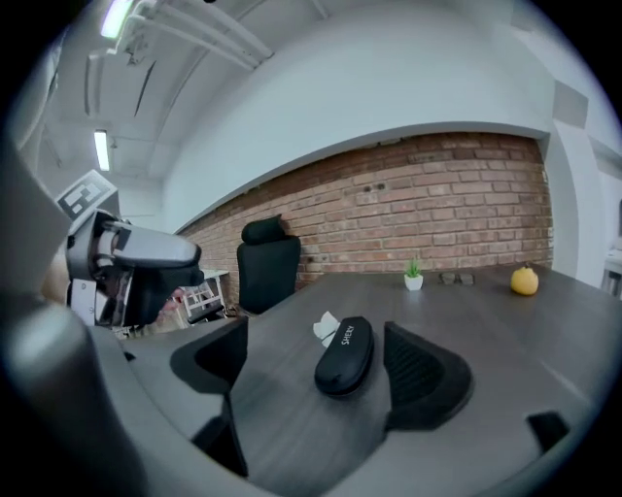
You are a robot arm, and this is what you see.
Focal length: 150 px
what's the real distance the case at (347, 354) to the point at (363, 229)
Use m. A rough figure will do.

0.65 meters

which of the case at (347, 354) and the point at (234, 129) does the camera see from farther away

The point at (234, 129)

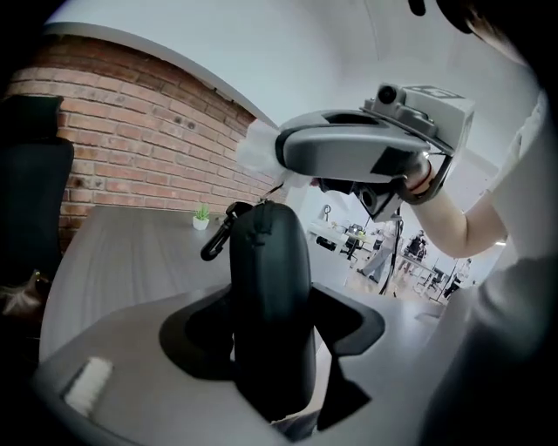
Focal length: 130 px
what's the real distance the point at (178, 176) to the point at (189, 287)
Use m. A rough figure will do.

0.57 meters

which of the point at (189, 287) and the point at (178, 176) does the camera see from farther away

The point at (178, 176)

